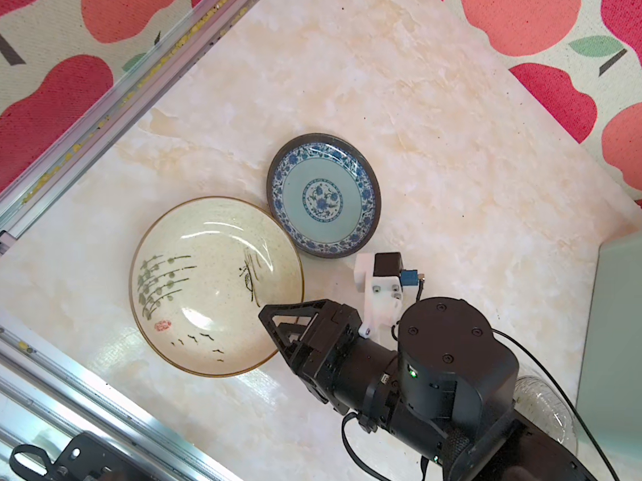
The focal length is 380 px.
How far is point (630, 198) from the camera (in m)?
0.713
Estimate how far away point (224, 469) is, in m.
0.399
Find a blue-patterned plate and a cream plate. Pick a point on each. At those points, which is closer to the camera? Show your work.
Blue-patterned plate: at (322, 182), depth ~ 49.1 cm
Cream plate: at (216, 262), depth ~ 43.3 cm
Comparison: 43.3 < 49.1
Answer: cream plate
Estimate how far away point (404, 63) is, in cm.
57.5
